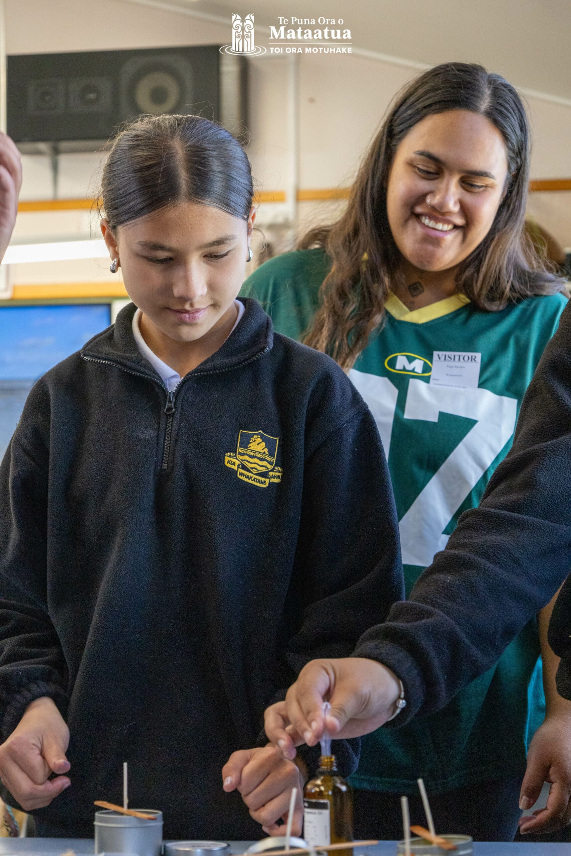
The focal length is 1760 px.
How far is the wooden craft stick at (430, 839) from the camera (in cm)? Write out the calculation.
Edge pixels: (410, 826), (453, 849)
Real size ≈ 4.8 cm
Size in the image = √((453 − 410)² + (849 − 826)²) = 49 px
Depth = focal length × real size ÷ size in the image = 1760 × 4.8 ÷ 49 = 172.4 cm
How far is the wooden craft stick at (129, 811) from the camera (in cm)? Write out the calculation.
Edge pixels: (94, 800), (156, 819)
Real size ≈ 6.7 cm
Size in the image = √((156 − 94)² + (819 − 800)²) = 65 px
Depth = focal length × real size ÷ size in the image = 1760 × 6.7 ÷ 65 = 181.4 cm
